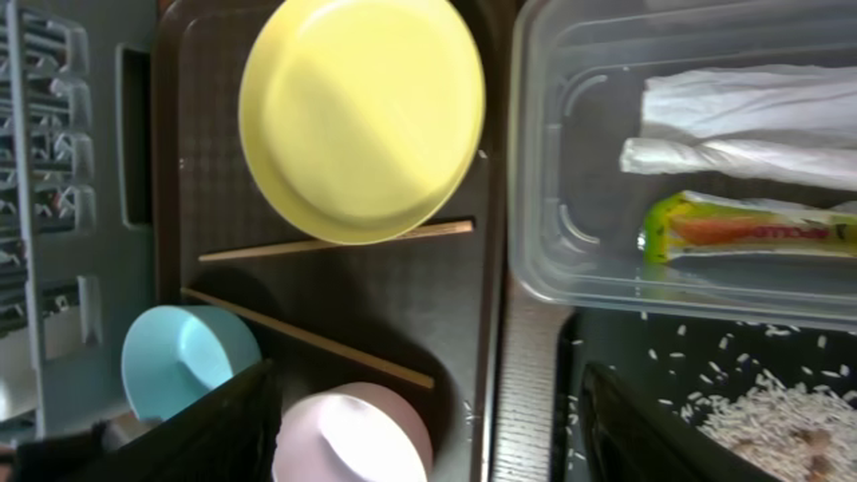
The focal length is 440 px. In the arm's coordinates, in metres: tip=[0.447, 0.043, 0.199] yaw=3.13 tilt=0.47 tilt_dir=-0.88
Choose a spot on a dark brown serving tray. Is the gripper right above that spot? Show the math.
Dark brown serving tray: pixel (399, 299)
Spot straight below the gripper: (521, 272)
Gap right in the picture ≈ -0.088 m
Gap up in the picture ≈ -0.026 m
Picture right, in the arm's axes = (cos(yaw), sin(yaw)) = (cos(3.13), sin(3.13)) = (-1.000, 0.012)
Picture up, in the arm's axes = (-sin(yaw), cos(yaw)) = (-0.012, -1.000)
Move = gap right × picture right + gap up × picture up = -0.088 × (-1.000, 0.012) + (-0.026) × (-0.012, -1.000) = (0.088, 0.025) m
New position = tip + move = (0.447, 0.043) + (0.088, 0.025) = (0.535, 0.068) m
Distance to move = √(0.088² + 0.025²) = 0.091 m
Lined up (within 0.02 m)? 0.091 ≥ 0.02, so no
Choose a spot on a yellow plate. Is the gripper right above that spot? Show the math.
Yellow plate: pixel (362, 102)
Spot straight below the gripper: (521, 272)
Gap right in the picture ≈ -0.115 m
Gap up in the picture ≈ 0.116 m
Picture right, in the arm's axes = (cos(yaw), sin(yaw)) = (cos(3.13), sin(3.13)) = (-1.000, 0.012)
Picture up, in the arm's axes = (-sin(yaw), cos(yaw)) = (-0.012, -1.000)
Move = gap right × picture right + gap up × picture up = -0.115 × (-1.000, 0.012) + 0.116 × (-0.012, -1.000) = (0.114, -0.117) m
New position = tip + move = (0.447, 0.043) + (0.114, -0.117) = (0.561, -0.074) m
Distance to move = √(0.114² + (-0.117)²) = 0.163 m
Lined up (within 0.02 m)? 0.163 ≥ 0.02, so no
